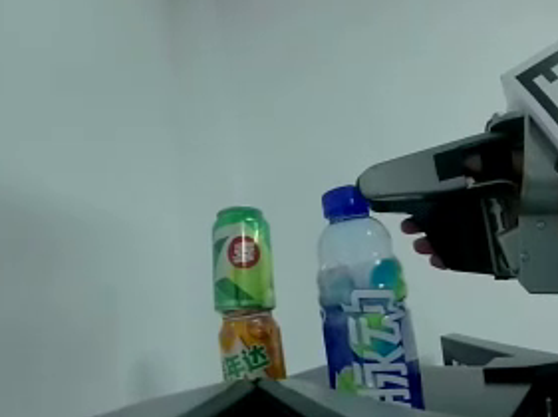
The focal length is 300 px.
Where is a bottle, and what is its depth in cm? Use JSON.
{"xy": [368, 330], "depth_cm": 19.1}
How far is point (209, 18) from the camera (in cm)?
89.1
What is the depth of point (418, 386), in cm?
18.4
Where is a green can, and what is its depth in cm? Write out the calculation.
Position in the image: (239, 235)
Edge pixels: (241, 207), (245, 308)
Span in pixels = sqrt((245 - 241)**2 + (308 - 207)**2) = 101 px
True span ~ 10.3 cm
Depth = focal length * true span / span in pixels = 300 * 10.3 / 101 = 30.6 cm
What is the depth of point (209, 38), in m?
0.87
